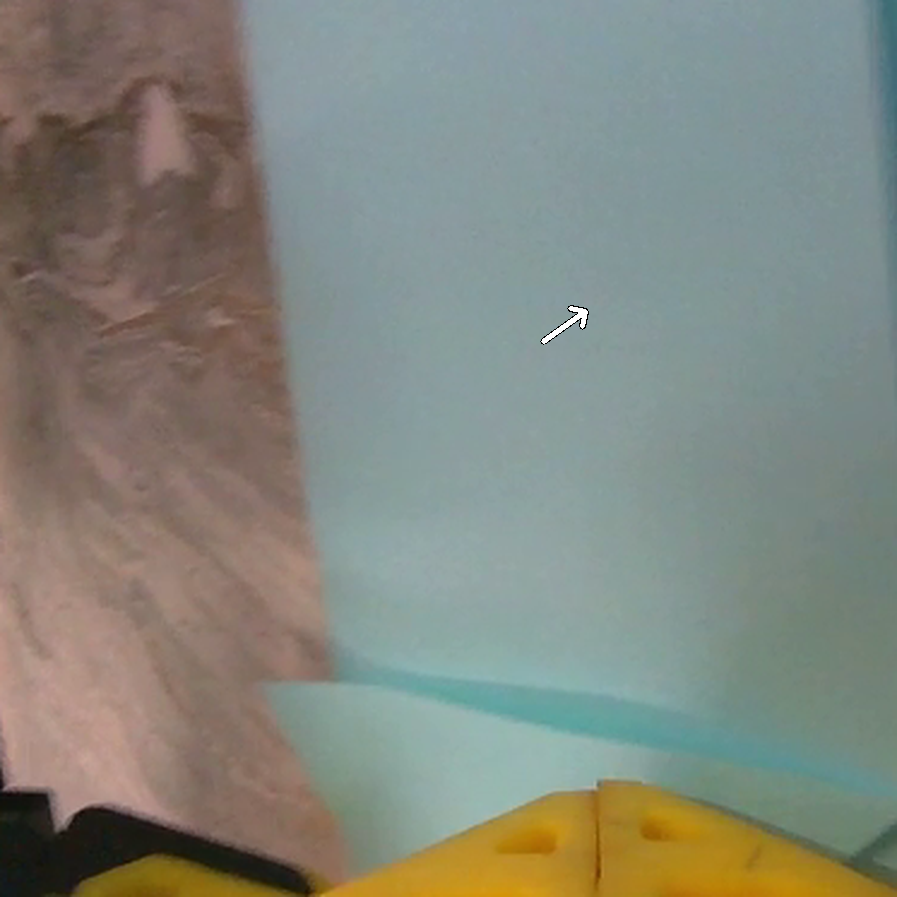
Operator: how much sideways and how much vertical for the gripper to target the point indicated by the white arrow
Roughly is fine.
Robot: Correction is 0 cm left and 4 cm up.
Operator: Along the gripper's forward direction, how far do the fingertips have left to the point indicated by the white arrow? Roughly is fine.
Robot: About 3 cm, forward only.
